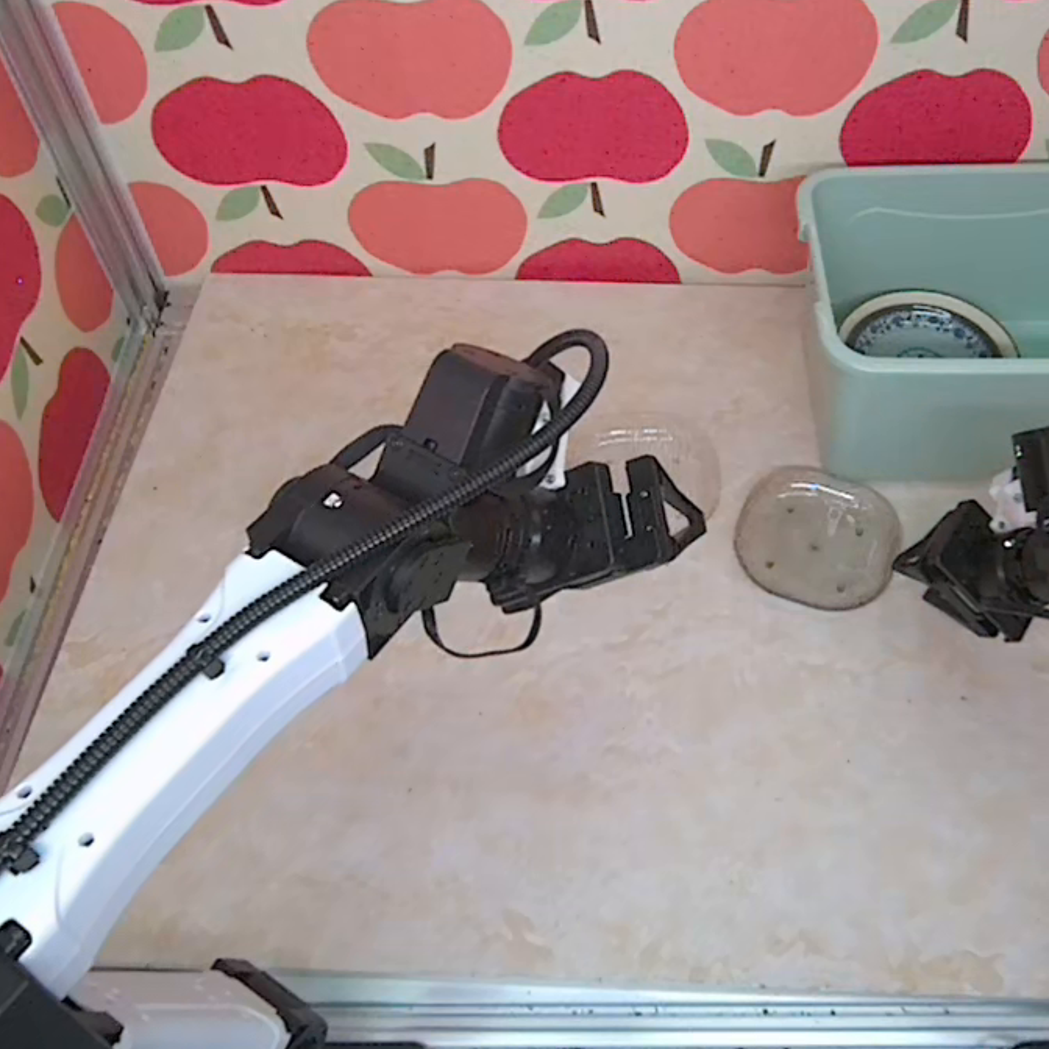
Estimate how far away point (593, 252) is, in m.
1.239
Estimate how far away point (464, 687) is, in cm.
95.2
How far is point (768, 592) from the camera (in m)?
0.988
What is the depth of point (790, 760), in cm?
90.8
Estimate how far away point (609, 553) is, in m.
0.651
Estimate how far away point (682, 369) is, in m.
1.184
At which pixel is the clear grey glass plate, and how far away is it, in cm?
(810, 536), 104.7 cm
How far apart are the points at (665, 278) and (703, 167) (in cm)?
14.9
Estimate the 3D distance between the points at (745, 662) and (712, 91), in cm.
53.3
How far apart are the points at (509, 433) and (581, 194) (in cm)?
63.2
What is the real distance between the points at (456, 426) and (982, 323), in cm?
70.4
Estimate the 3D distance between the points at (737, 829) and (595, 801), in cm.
11.2
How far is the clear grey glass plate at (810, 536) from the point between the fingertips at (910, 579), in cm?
10.6
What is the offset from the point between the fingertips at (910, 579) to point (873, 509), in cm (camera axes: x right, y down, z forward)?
-1.7, -5.3, 7.1
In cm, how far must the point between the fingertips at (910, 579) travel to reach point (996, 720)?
13.1
